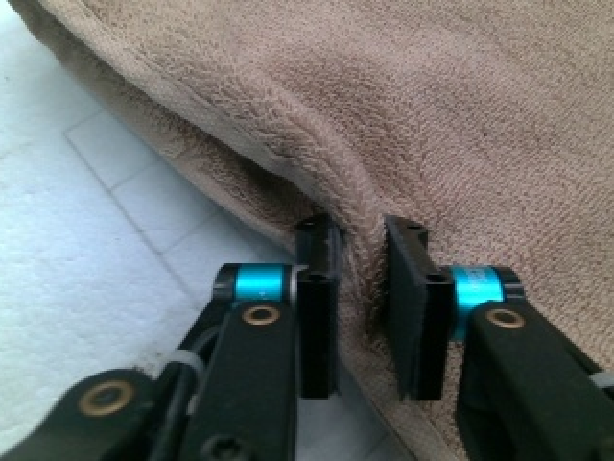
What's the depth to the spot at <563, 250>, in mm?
99
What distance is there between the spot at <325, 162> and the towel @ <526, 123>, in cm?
7.1
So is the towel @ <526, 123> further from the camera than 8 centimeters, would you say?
Yep.
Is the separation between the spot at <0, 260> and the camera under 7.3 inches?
Yep.
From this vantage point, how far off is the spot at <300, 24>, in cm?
12.0
